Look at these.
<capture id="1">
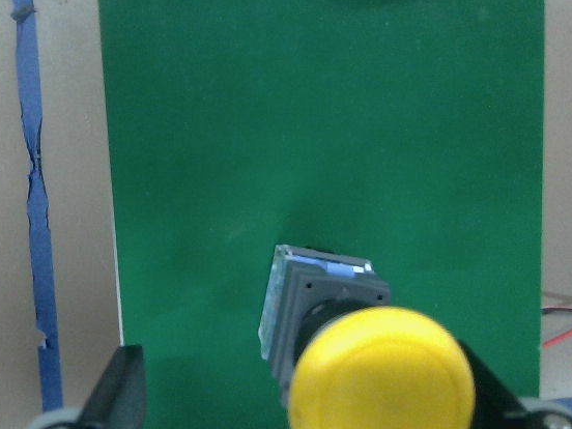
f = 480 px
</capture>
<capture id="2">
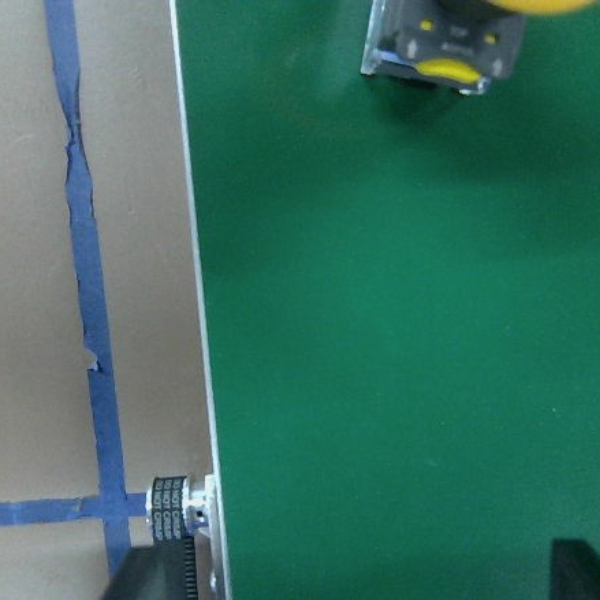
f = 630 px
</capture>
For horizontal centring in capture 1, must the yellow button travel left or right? left
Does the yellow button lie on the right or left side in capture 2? right
